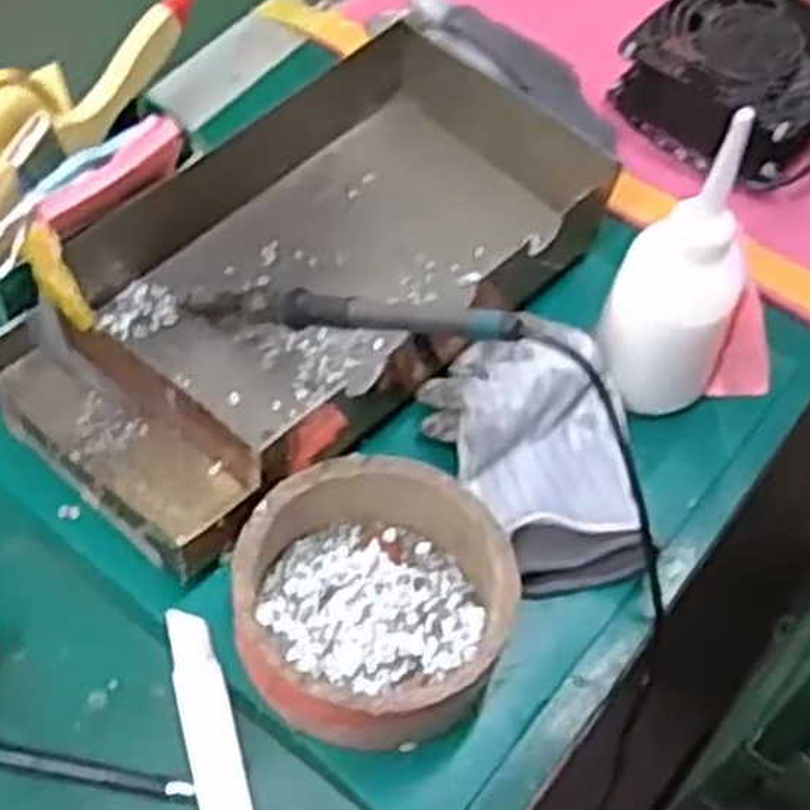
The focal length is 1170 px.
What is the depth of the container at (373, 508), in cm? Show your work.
Endpoints: (375, 455), (375, 751)
Physical span ~ 13.6 cm
Span in pixels = 751 - 455 = 296 px
Distance from the camera = focal length * physical span / span in pixels = 1170 * 13.6 / 296 = 53.8 cm
